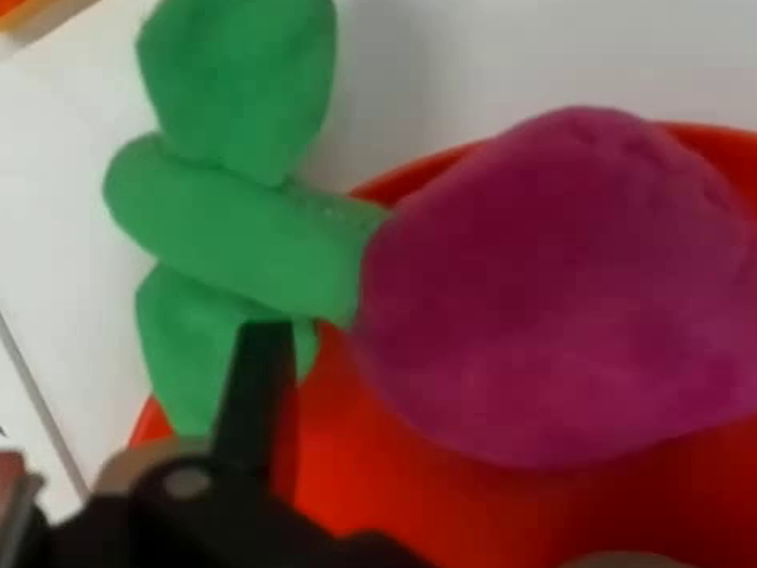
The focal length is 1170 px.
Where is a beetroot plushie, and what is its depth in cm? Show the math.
Pixel: (576, 311)
Edge pixels: (143, 138), (703, 428)
Span in the image = √((703 - 143)² + (428 - 138)²) = 631 px
Actual span ≈ 9.3 cm
Distance = focal length · actual span / span in the image = 1170 · 9.3 / 631 = 17.2 cm
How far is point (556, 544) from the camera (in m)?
0.203
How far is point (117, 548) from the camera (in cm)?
11.2
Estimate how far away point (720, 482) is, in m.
0.197
